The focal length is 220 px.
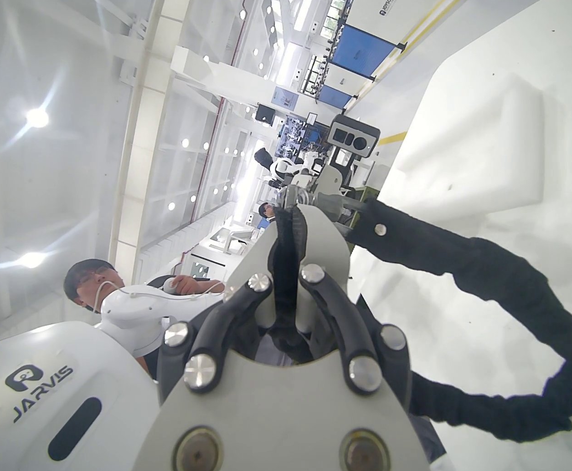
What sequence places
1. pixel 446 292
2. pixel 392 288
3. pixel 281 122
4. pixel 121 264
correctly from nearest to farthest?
pixel 446 292
pixel 392 288
pixel 121 264
pixel 281 122

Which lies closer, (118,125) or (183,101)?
(118,125)

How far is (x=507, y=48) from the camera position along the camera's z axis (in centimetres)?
30.3

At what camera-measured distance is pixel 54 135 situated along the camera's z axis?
286.0 centimetres

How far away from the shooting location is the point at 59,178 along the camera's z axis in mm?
3143

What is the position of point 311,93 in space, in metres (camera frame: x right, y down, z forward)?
(0.674, -3.667, 5.398)

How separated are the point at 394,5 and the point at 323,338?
4258 millimetres

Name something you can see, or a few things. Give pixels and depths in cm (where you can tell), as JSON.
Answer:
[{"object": "sleeve", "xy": [519, 286]}, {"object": "dark material", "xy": [287, 268], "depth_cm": 11.8}]

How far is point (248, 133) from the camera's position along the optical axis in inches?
234.85

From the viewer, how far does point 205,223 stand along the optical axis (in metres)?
6.033

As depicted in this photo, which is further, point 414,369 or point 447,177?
point 447,177

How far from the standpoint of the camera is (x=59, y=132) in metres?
2.904

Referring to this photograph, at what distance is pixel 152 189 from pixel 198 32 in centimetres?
336.1

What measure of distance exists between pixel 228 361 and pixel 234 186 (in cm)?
650.4

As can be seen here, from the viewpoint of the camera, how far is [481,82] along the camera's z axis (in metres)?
0.350

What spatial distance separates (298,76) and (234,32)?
1.880 m

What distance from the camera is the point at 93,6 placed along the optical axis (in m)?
2.580

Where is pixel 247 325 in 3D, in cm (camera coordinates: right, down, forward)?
(-1.4, 3.3, 8.1)
